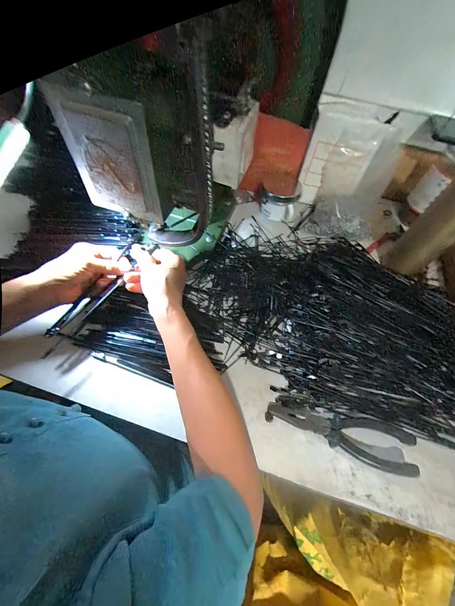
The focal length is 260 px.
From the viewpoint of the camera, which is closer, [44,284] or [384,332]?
[44,284]

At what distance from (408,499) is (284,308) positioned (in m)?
0.277

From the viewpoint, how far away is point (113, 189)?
0.871 feet

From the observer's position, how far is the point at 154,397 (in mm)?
340

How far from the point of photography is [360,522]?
0.377 metres

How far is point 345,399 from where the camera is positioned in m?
0.349

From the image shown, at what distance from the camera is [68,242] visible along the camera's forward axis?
17.09 inches

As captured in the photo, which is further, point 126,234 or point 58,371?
point 126,234

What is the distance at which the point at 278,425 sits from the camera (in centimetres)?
32.8

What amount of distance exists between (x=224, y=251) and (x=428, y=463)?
1.369 feet

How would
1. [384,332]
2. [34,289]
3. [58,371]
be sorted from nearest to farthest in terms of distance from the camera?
[34,289]
[58,371]
[384,332]

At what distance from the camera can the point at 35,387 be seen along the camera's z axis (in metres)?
0.336

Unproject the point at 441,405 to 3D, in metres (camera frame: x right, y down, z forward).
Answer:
(0.296, 0.142, 0.354)

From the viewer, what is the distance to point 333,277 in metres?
0.421

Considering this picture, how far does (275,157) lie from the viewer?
48.4cm

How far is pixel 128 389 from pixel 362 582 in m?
0.405

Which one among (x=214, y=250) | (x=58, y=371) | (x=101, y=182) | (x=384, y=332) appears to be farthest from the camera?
(x=214, y=250)

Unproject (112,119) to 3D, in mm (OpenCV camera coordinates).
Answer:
(-93, -148, 206)

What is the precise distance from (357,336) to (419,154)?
400 mm

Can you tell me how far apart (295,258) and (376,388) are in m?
0.249

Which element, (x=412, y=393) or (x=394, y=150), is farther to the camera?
(x=394, y=150)

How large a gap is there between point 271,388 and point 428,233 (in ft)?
1.100

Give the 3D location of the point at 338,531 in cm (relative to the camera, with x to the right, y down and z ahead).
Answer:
(17.3, 35.6, 39.8)
